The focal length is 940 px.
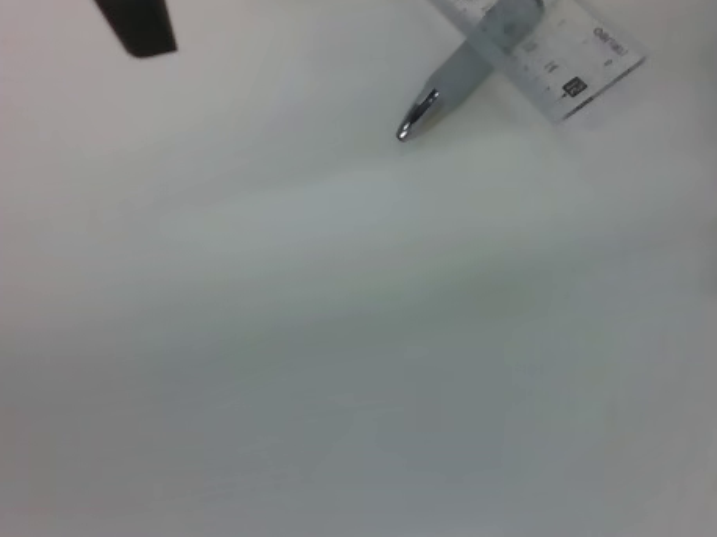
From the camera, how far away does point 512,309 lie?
0.790ft

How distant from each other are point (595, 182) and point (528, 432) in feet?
0.231

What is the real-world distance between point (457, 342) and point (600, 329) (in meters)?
0.036

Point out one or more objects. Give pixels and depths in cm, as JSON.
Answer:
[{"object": "ruler", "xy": [512, 18], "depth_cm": 26.8}]

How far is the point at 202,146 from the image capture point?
290 mm

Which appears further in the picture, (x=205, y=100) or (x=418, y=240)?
(x=205, y=100)

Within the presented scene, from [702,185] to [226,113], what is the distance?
0.141m

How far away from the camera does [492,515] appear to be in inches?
8.65

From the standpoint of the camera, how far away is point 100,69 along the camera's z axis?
12.39 inches

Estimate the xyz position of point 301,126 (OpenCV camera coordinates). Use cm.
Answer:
(-1.7, -4.2, 28.4)

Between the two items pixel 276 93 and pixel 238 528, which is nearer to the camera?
pixel 238 528

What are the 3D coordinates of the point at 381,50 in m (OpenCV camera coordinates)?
(0.007, -0.065, 0.288)

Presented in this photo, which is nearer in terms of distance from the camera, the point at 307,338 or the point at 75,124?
the point at 307,338

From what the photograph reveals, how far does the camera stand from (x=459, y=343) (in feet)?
0.790

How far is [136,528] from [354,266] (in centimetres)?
8.8

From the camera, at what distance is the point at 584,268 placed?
24.0 centimetres

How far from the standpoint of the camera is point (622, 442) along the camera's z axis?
0.219 meters

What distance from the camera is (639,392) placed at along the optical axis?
0.731 feet
